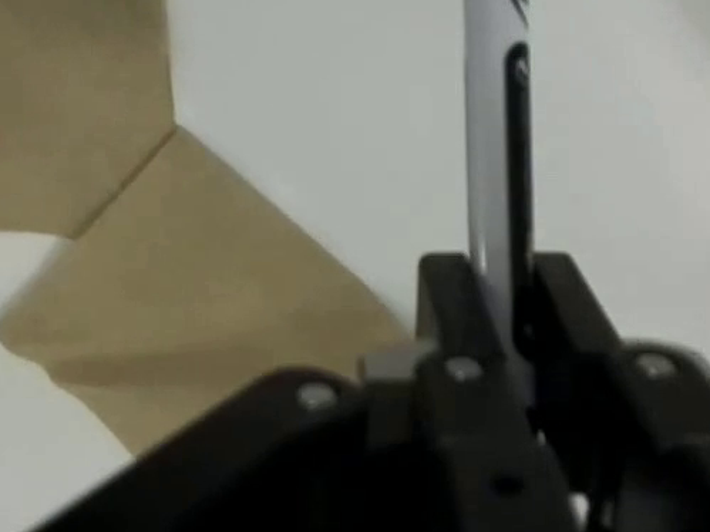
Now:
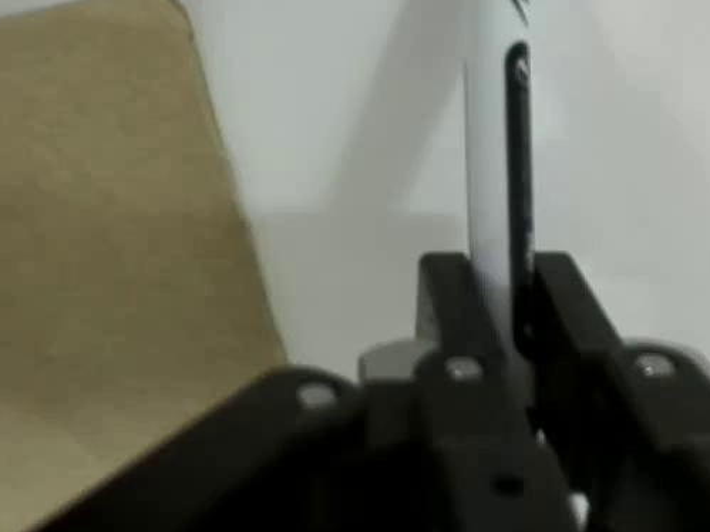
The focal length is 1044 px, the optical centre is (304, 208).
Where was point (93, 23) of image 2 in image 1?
out of view
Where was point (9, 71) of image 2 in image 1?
out of view
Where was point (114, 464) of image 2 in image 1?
[10, 22]
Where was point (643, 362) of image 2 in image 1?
on the gripper
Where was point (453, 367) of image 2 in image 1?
on the gripper
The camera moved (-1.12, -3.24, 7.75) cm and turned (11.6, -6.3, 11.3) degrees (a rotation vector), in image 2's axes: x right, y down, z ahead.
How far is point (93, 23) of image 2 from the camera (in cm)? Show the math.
In image 1: out of view, so can't triangulate
Depth by eye ≈ 18.9 cm
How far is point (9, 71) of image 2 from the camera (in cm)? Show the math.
In image 1: out of view, so can't triangulate
Depth by eye ≈ 19.5 cm
